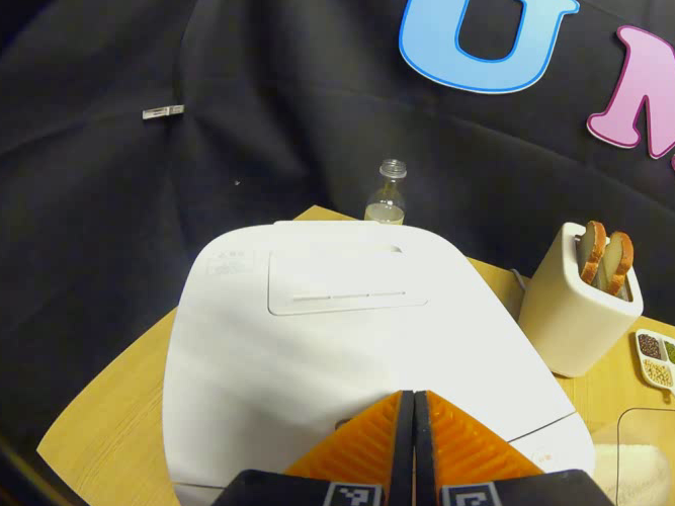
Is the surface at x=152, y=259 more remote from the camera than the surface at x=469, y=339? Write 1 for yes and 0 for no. 1
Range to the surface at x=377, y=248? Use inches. 10.5 inches.
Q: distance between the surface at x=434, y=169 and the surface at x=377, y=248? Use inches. 14.8 inches.
